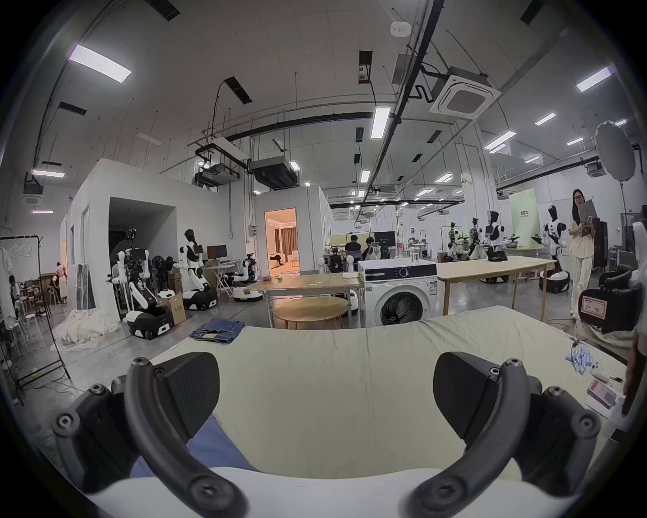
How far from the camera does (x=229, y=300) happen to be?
376.9cm

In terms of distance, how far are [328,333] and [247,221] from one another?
18.948 ft

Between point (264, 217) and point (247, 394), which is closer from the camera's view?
point (247, 394)

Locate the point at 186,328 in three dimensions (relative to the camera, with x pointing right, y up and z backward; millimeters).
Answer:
(-1993, -999, -2221)

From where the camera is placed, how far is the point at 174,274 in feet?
12.290

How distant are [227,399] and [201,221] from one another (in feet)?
18.131

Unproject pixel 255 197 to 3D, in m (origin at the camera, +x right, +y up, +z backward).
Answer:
(-2.445, 2.217, -6.347)

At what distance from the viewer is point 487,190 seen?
4611mm

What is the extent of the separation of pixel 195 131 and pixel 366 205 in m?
7.144

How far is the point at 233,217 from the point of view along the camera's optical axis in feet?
18.798

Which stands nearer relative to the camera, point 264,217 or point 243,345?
point 243,345

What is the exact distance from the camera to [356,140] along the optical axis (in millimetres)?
6657

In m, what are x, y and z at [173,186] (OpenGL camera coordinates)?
(-3.796, 1.837, -3.635)

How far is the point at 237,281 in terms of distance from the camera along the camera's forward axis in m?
3.737

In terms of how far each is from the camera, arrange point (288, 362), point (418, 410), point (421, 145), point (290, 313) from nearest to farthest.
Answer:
1. point (418, 410)
2. point (288, 362)
3. point (290, 313)
4. point (421, 145)

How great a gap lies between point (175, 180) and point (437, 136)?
29.807ft

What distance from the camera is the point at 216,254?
4.836 metres

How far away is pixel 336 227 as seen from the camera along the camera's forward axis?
8.236m

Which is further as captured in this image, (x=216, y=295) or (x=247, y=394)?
(x=216, y=295)

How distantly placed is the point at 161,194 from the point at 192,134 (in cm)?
292.8

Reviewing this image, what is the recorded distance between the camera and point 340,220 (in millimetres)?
8206

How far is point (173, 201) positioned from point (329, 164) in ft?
21.975

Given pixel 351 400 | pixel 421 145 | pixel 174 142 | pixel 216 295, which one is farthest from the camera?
pixel 421 145
